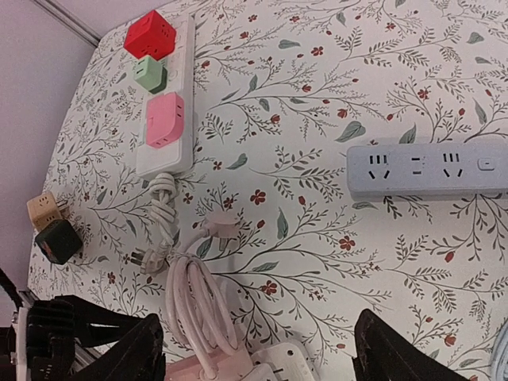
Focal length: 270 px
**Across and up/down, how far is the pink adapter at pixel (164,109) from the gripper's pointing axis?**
left by 11.2 cm and up by 4.6 cm

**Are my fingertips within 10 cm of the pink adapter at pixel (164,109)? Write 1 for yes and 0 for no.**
0

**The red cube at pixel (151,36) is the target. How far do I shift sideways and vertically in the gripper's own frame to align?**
left by 15.3 cm and up by 15.2 cm

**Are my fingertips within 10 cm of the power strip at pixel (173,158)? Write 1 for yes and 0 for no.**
0

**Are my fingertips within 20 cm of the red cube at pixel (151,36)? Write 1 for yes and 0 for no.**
0

